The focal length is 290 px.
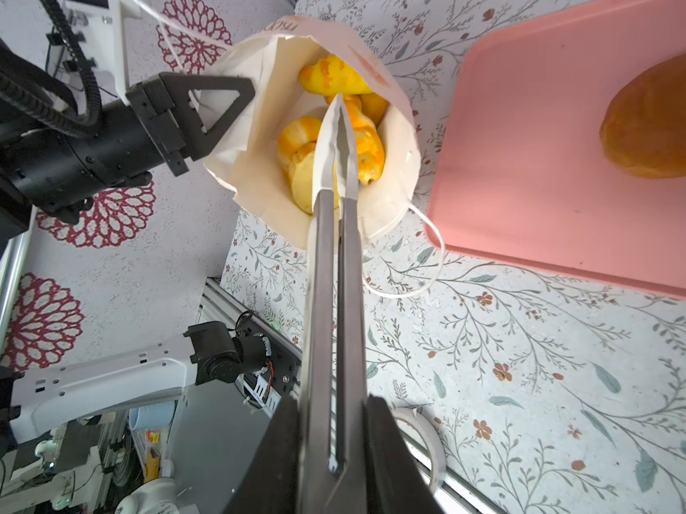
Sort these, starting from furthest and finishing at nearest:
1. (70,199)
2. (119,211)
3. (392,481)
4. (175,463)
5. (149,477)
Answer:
(149,477), (175,463), (119,211), (70,199), (392,481)

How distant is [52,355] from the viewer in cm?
57.6

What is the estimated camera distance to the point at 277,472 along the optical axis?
6.4cm

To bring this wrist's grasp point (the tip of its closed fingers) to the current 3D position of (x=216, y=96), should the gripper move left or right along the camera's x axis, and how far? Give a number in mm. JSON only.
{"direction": "left", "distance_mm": 118}

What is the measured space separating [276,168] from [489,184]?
265mm

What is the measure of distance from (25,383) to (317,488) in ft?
1.479

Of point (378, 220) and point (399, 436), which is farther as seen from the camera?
point (378, 220)

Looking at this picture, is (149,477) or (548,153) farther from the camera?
(149,477)

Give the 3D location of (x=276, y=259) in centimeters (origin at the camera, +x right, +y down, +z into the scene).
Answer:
(-13.9, 0.4, 59.5)

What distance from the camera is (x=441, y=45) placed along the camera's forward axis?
420mm

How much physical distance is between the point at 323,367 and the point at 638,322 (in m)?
0.318

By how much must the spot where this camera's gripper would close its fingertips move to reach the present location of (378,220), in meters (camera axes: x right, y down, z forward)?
(0.044, -0.087, 0.230)

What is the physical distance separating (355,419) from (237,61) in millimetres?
301

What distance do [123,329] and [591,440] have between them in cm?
83.6

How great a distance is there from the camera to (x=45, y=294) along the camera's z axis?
1.783ft

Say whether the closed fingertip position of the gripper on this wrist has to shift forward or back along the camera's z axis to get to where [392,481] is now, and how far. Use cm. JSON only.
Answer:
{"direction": "back", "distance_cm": 3.3}

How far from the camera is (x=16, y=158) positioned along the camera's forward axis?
0.207 m

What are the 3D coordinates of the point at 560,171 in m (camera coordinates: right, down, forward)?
(0.228, -0.084, 0.307)

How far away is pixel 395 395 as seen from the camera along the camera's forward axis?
39.1 cm

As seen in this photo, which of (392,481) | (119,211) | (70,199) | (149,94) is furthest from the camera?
(119,211)

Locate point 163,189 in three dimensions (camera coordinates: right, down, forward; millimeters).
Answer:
(-414, -146, 645)

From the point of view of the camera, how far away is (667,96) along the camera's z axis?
23.0 centimetres

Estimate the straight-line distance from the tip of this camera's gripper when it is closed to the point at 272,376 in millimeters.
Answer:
478

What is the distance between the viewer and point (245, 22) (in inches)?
26.93

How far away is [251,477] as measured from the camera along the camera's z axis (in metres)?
0.064

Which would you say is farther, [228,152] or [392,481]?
[228,152]

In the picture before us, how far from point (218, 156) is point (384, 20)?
16.25 inches
